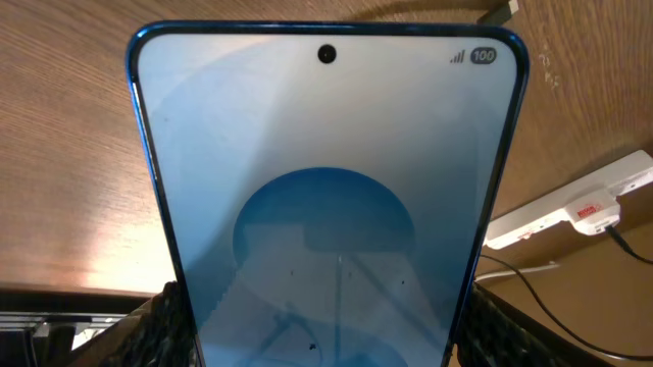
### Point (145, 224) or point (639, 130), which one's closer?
point (145, 224)

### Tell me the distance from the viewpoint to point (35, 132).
19.2 centimeters

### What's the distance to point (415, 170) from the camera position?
7.0 centimeters

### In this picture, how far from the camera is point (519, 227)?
43.8 centimeters

